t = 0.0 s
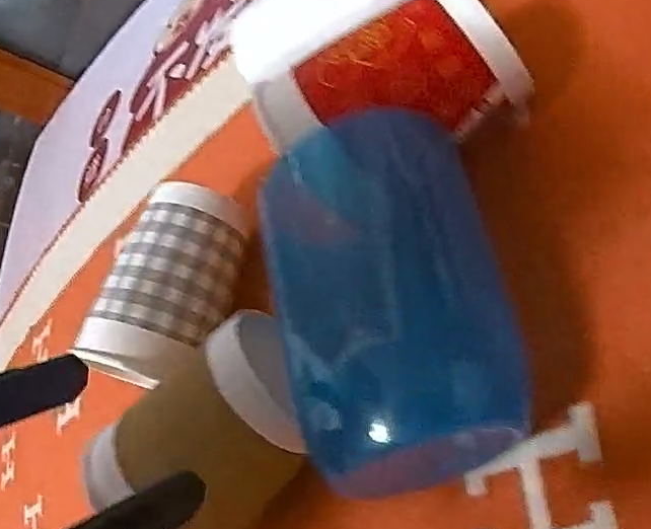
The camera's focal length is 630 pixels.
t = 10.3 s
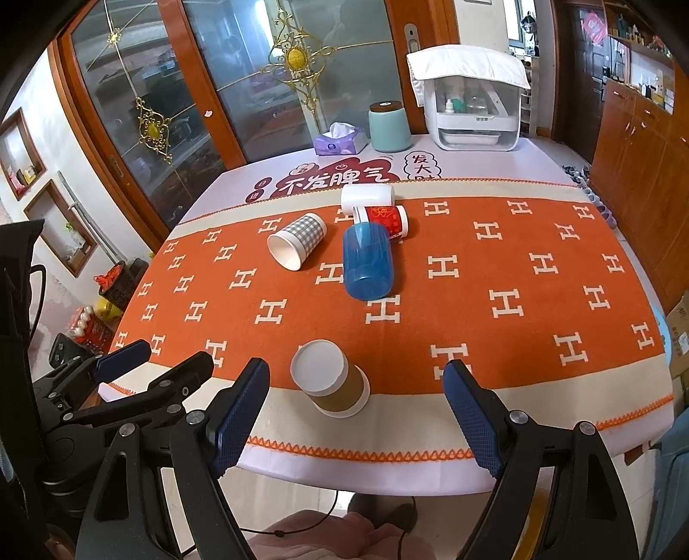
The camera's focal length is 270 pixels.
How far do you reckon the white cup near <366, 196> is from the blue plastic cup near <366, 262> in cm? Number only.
18

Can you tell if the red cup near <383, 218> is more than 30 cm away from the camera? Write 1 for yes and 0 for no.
1

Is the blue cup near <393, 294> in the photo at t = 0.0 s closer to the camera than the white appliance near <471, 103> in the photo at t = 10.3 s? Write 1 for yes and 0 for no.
1

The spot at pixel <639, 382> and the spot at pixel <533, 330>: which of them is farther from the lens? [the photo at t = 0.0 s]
spot at pixel <533, 330>

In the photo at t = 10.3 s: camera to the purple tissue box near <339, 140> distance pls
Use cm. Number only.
70

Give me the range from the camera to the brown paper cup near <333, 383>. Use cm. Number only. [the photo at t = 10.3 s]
23

